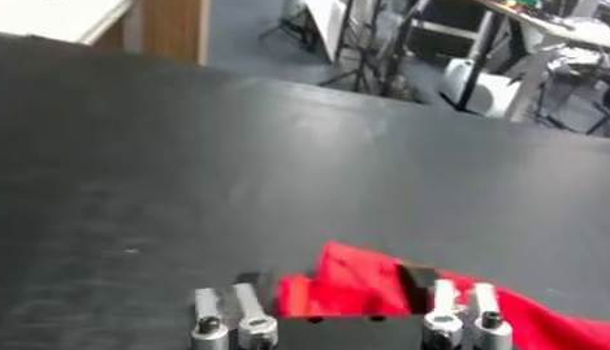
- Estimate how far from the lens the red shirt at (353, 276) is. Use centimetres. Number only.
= 24.9
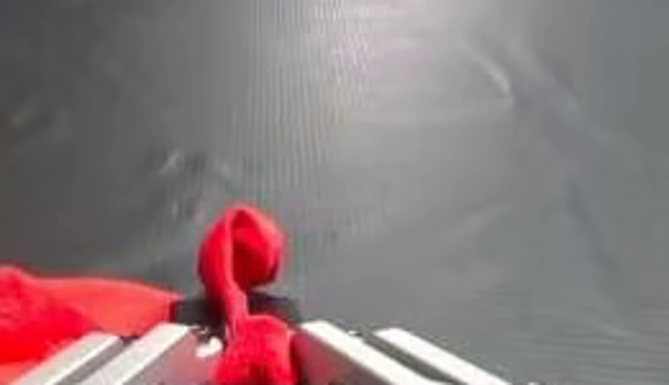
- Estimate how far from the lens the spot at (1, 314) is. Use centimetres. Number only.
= 23.0
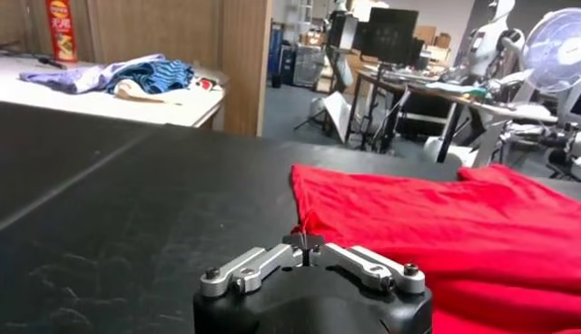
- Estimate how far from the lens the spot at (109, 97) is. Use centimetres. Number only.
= 69.2
